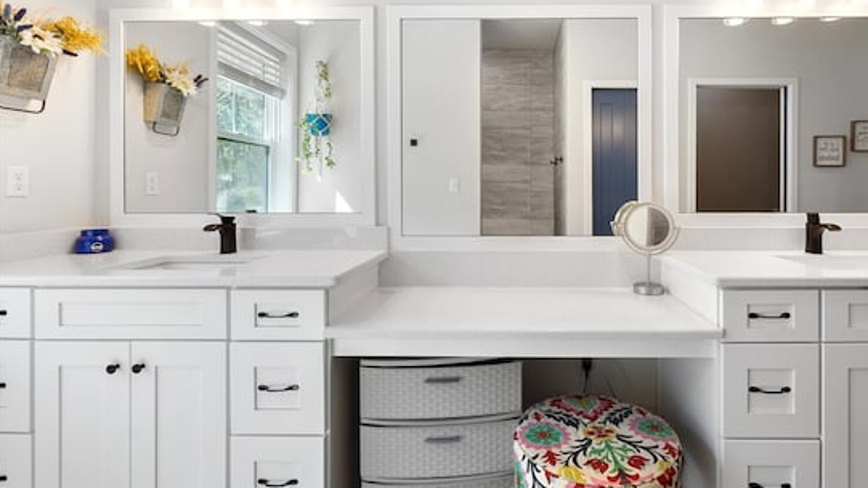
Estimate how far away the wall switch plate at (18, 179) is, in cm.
180.3
